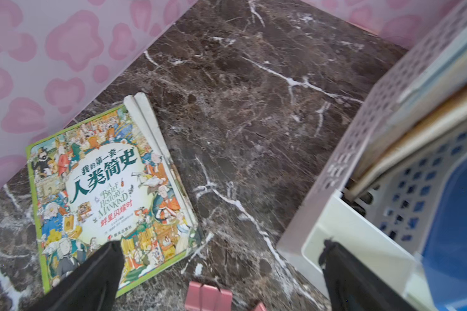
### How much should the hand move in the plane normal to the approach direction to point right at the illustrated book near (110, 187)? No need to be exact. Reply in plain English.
In the tool frame, pointing the fingers straight at the illustrated book near (110, 187) calls for a shift of 15 cm left and 10 cm down.

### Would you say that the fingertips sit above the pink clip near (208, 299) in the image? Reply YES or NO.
YES.

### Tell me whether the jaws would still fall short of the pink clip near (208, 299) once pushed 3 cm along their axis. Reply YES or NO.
YES

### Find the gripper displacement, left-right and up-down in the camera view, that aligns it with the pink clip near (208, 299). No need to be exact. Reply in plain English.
1 cm left and 17 cm down should do it.

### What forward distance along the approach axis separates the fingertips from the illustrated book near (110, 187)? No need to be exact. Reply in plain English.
16 cm along the approach axis.

